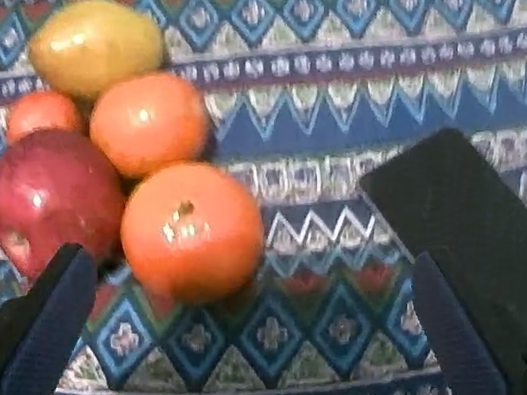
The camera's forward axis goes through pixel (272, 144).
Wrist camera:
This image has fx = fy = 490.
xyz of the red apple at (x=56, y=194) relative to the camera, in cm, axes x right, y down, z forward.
-8.7, 3.0, 20.3
